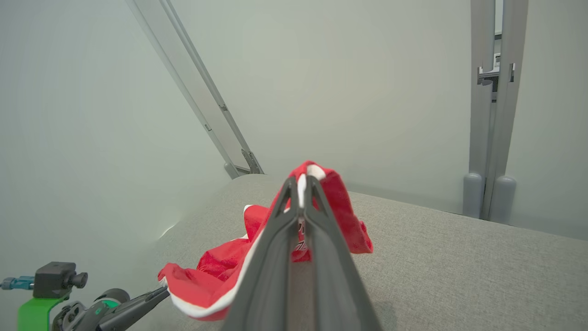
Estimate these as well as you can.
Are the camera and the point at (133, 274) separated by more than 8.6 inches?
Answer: Yes.
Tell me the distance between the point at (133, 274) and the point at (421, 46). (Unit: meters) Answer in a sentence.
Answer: The distance separating the point at (133, 274) and the point at (421, 46) is roughly 0.787 meters.
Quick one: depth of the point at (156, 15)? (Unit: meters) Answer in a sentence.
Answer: The z-distance from the camera to the point at (156, 15) is 0.834 meters.
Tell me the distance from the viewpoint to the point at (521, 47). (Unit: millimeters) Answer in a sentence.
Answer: The point at (521, 47) sits 350 millimeters from the camera.
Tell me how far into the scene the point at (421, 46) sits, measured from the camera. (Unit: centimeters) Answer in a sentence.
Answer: From the lens, the point at (421, 46) is about 44.2 centimeters away.
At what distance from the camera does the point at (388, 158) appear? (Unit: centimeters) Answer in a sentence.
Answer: Measured from the camera, the point at (388, 158) is 65.4 centimeters away.
